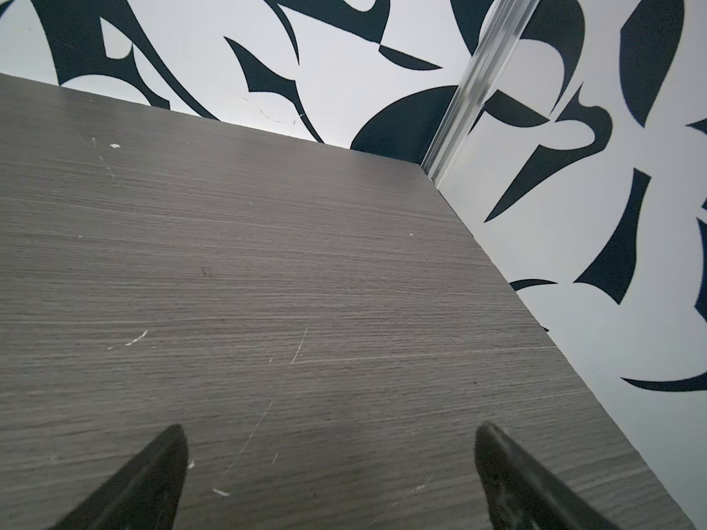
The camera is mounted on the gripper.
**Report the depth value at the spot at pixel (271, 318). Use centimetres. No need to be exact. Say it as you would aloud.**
twenty centimetres

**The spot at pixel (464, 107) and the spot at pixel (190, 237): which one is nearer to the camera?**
the spot at pixel (190, 237)

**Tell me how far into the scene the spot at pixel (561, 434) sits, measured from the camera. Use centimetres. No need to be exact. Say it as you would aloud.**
twenty-one centimetres

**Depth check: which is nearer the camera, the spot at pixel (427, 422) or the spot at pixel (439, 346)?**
the spot at pixel (427, 422)

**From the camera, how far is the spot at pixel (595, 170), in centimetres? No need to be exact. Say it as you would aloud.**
thirty-two centimetres

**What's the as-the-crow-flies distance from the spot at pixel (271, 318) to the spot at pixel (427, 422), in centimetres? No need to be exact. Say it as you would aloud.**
eleven centimetres

